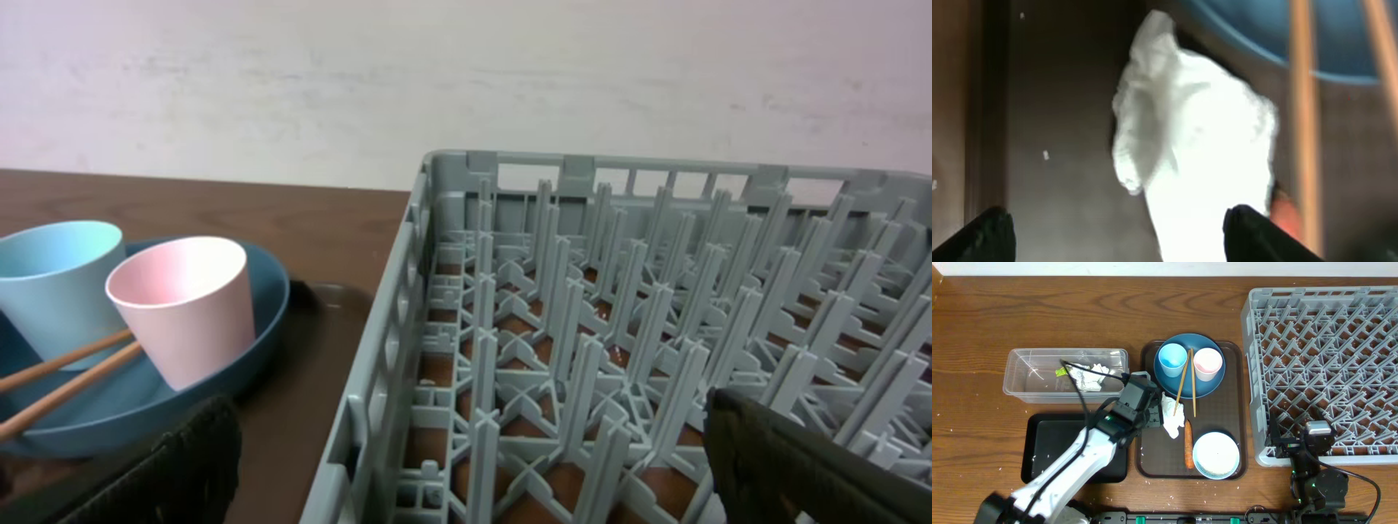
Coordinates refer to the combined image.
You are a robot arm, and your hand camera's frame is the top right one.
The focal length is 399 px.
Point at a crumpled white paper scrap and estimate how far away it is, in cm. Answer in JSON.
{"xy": [1202, 157], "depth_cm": 15.9}
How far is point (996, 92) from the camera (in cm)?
16.5
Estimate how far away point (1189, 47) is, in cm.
18.7
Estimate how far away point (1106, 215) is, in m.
0.174
